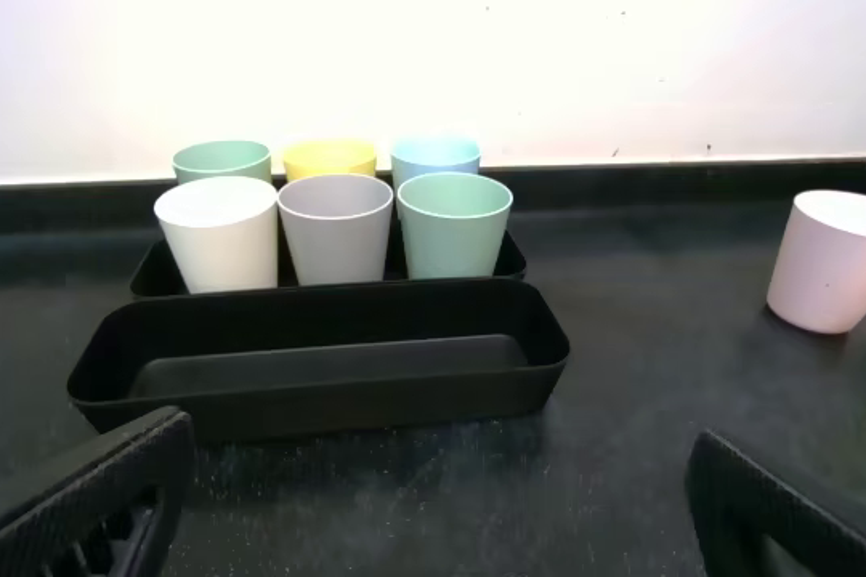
Query: I need to know whether the pale pink cup @ (853, 241) is less than 20 cm from the hand's fingertips.
Result: no
Query: The white cup @ (217, 210) within 60 cm of the fingers' ends?
Result: yes
Query: Is the yellow cup @ (316, 157) sitting left or right of the fingertips? Tell me briefly.
Result: For the yellow cup @ (316, 157), it's left.
Query: What left-right shift would put the TCP in line with the black tray @ (313, 359)? Tell me briefly.
Result: About 7.6 cm to the left, I think.
Query: Estimate how far from the lens the black tray @ (313, 359) is. Tell me briefly.
Result: That's 32.5 cm.
